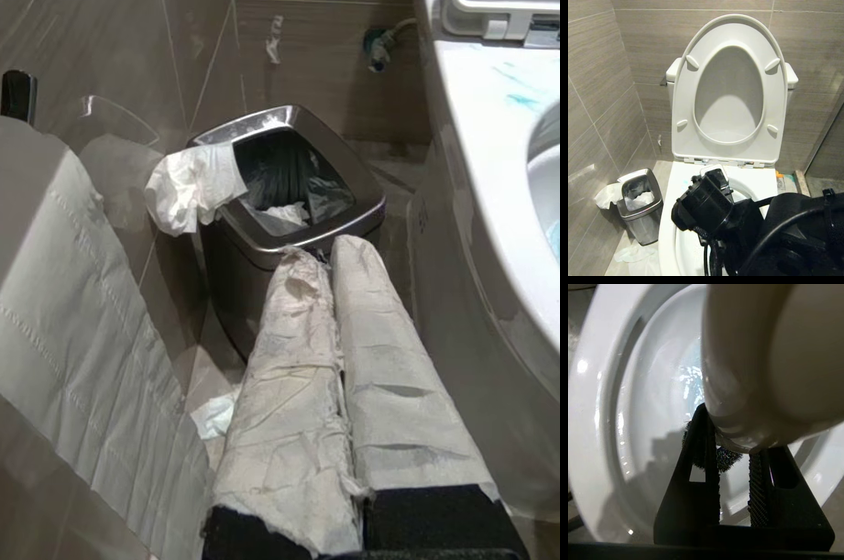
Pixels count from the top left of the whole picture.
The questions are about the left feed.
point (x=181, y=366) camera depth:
32.9 inches
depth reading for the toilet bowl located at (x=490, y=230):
18.8 inches
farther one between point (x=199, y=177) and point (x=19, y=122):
point (x=199, y=177)
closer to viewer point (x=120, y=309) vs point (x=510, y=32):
point (x=120, y=309)
